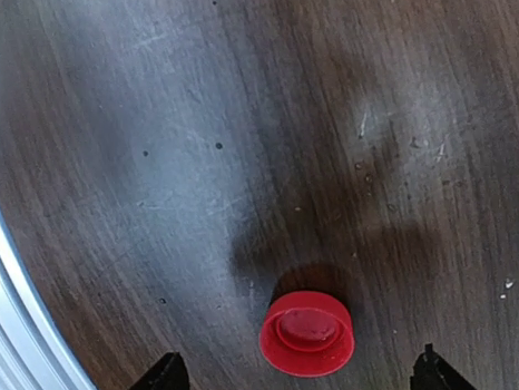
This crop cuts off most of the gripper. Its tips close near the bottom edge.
- Tell me how far the end effector's fingertips are from the red cap.
a: 2 cm b: 3 cm
- b: 3 cm
